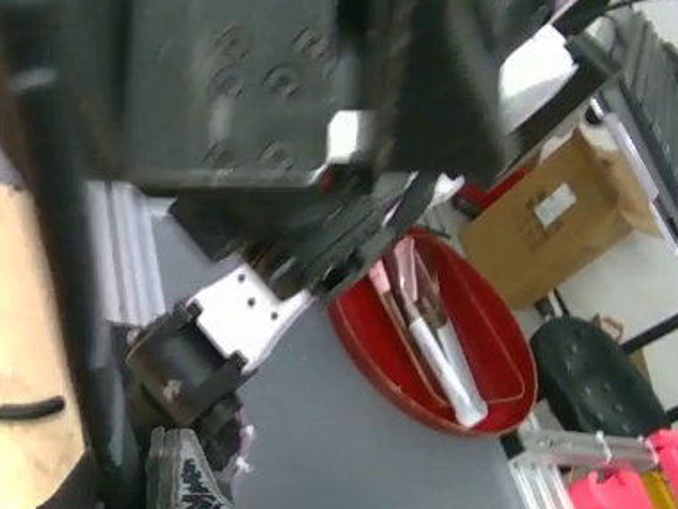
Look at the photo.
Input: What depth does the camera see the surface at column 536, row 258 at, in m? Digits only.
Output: 2.757
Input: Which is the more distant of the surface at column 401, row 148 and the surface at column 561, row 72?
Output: surface at column 561, row 72
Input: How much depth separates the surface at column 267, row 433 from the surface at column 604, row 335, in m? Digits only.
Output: 0.993
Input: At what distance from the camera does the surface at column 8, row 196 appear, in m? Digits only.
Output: 0.696
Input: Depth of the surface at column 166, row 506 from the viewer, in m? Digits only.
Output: 0.098
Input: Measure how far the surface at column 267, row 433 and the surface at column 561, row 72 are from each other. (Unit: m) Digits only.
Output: 0.413
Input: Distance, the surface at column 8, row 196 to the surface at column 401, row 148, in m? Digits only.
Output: 0.652
